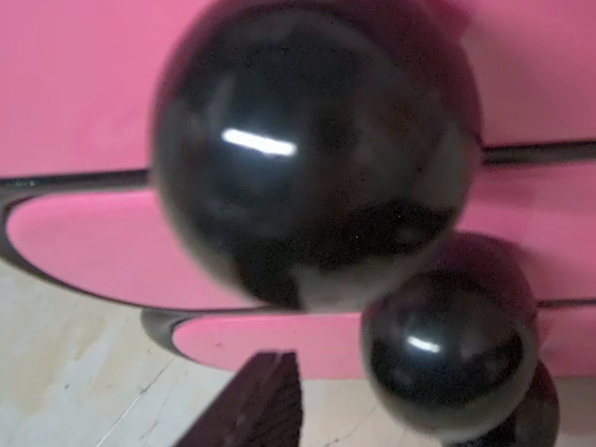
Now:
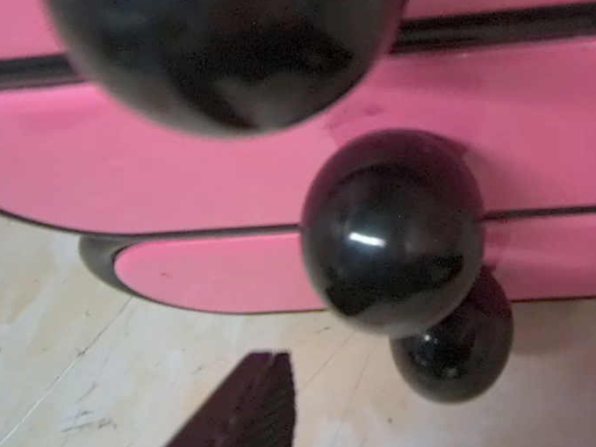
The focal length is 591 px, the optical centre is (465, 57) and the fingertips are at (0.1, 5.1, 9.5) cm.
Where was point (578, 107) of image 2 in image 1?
out of view
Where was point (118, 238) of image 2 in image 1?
[177, 312]
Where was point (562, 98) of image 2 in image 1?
out of view
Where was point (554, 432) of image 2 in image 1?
out of view
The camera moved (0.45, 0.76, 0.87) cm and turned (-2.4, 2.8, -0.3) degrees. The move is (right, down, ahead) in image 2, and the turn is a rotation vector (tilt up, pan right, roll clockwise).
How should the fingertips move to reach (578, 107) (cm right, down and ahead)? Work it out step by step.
In image 1: out of view, so can't triangulate
Depth ≈ 8.6 cm
Right of the camera = (x - centre x) * depth / focal length = (578 - 465) * 8.6 / 591 = 1.6 cm
Down from the camera = (y - centre y) * depth / focal length = (107 - 57) * 8.6 / 591 = 0.7 cm
From the fingertips = (right, down, depth) - fingertips = (1.6, 0.7, 8.6) - (0.1, 5.1, 9.5) = (1.5, -4.4, -0.9) cm
Would the fingertips close on that exact spot? no
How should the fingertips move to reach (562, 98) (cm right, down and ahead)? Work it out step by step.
In image 1: out of view, so can't triangulate
Depth ≈ 8.4 cm
Right of the camera = (x - centre x) * depth / focal length = (562 - 465) * 8.4 / 591 = 1.4 cm
Down from the camera = (y - centre y) * depth / focal length = (98 - 57) * 8.4 / 591 = 0.6 cm
From the fingertips = (right, down, depth) - fingertips = (1.4, 0.6, 8.4) - (0.1, 5.1, 9.5) = (1.3, -4.5, -1.1) cm
Would the fingertips close on that exact spot? no
